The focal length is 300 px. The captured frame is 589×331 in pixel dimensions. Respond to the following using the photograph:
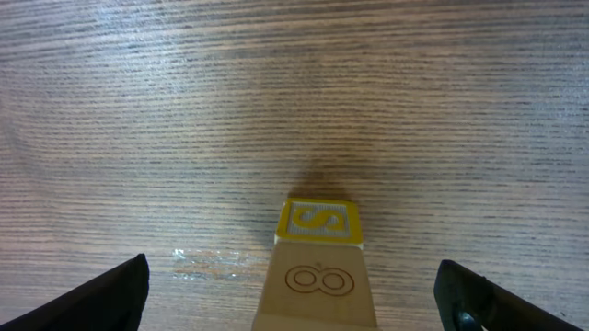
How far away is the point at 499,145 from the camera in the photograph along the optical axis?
0.11 metres

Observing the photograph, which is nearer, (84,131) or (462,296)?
(462,296)

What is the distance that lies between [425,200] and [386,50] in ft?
0.20

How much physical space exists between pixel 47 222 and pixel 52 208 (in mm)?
10

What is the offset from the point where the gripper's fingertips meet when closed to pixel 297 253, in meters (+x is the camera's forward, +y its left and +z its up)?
(0.001, -0.002, 0.006)

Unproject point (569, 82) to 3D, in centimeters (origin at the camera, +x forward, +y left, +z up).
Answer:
(10.2, -9.6, 2.8)

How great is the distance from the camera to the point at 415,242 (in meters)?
0.13

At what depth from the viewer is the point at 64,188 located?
0.14 meters

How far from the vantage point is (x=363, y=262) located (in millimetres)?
92

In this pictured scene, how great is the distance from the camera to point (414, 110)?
0.363 ft

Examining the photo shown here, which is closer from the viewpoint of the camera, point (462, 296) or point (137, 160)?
point (462, 296)

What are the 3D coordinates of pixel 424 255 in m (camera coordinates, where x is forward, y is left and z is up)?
(0.133, -0.059, -0.041)

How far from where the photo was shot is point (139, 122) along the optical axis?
123 millimetres

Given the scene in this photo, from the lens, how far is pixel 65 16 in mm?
111

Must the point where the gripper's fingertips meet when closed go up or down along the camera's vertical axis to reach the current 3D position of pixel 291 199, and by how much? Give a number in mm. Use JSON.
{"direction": "up", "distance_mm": 20}

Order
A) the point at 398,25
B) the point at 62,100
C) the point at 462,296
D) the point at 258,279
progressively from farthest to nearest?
the point at 258,279 > the point at 62,100 > the point at 398,25 > the point at 462,296

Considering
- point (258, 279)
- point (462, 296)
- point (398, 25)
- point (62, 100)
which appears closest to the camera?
point (462, 296)

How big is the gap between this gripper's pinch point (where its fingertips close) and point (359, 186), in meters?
0.05

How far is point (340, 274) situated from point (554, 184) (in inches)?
3.77

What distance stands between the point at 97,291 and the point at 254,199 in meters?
0.07

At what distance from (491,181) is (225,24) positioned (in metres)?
0.12

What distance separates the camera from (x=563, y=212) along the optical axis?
119 mm

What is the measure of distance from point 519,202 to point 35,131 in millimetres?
207

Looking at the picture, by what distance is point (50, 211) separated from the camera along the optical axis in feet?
0.47

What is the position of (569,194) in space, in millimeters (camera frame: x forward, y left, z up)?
(116, -109, -12)

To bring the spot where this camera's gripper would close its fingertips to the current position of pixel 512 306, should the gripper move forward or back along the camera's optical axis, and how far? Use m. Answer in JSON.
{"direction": "back", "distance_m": 0.030}

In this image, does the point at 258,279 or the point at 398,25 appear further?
the point at 258,279
